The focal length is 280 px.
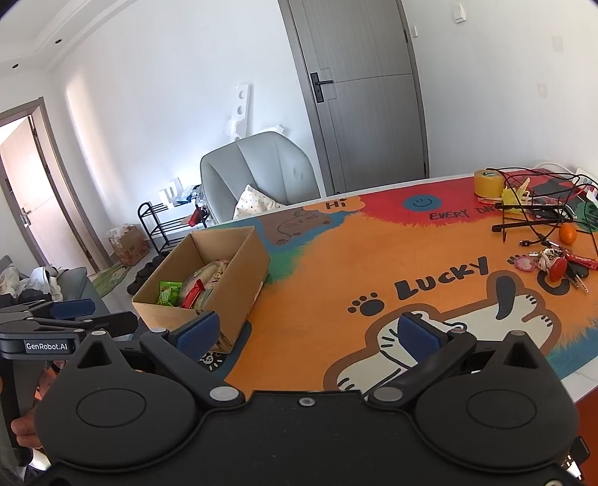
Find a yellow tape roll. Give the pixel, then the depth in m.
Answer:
(489,182), 0.552 m

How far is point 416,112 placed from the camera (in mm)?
1862

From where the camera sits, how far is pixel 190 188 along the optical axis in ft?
6.98

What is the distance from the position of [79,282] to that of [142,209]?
3.794 ft

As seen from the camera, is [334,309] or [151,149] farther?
[151,149]

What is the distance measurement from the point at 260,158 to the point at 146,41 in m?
1.73

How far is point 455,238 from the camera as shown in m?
0.48

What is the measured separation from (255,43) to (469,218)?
192.2 cm

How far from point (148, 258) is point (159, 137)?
115.5 cm

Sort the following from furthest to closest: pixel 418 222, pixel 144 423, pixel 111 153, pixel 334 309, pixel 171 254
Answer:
pixel 111 153 > pixel 418 222 > pixel 171 254 > pixel 334 309 > pixel 144 423

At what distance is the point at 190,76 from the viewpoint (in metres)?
1.72

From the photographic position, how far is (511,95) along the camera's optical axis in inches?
29.60

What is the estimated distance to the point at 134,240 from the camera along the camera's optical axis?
93.44 inches

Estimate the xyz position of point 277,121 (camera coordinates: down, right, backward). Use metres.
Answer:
(-0.935, -0.221, -1.942)

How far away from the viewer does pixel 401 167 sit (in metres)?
2.12

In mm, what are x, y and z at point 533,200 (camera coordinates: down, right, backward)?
(-108, 531, -490)

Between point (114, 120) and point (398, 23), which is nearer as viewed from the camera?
point (398, 23)

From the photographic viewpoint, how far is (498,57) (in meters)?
0.73
